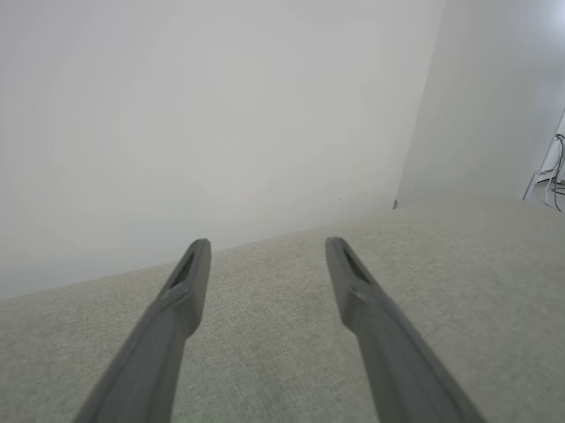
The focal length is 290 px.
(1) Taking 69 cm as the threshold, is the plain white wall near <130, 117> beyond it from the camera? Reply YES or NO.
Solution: NO
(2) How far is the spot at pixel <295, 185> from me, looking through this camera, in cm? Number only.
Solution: 49.3
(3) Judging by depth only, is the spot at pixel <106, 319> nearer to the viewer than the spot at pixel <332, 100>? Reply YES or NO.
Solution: YES
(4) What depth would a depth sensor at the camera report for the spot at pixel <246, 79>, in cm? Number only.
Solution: 37.7
